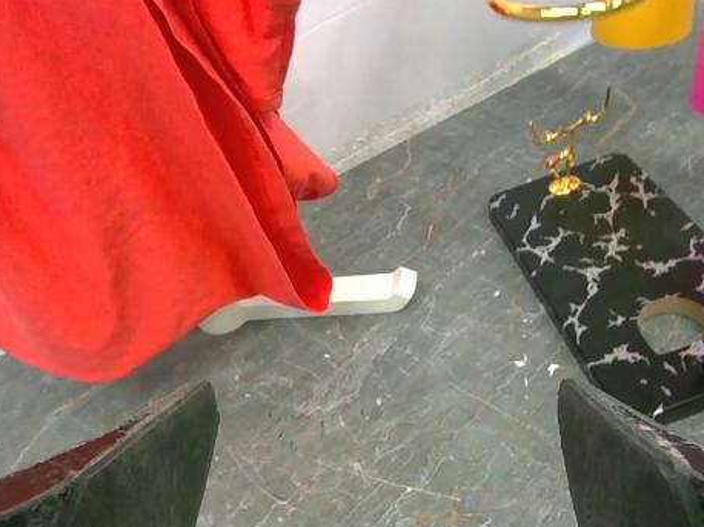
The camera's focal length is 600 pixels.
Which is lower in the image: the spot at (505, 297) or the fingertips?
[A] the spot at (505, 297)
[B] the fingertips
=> [B]
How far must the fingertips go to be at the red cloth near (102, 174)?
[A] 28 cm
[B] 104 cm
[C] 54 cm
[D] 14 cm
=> [A]
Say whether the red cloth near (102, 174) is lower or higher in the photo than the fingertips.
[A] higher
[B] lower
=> [A]
